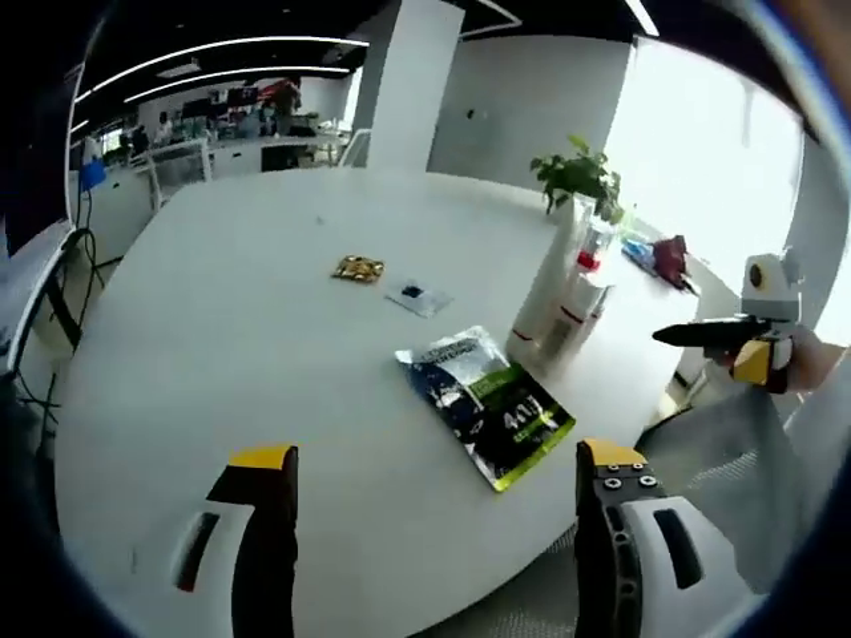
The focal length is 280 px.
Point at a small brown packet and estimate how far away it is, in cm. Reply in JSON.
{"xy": [358, 269], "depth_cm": 38.2}
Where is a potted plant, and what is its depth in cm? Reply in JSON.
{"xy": [575, 176], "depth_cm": 81.9}
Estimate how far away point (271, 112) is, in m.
2.28
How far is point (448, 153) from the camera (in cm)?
315.3
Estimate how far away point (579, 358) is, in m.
0.33
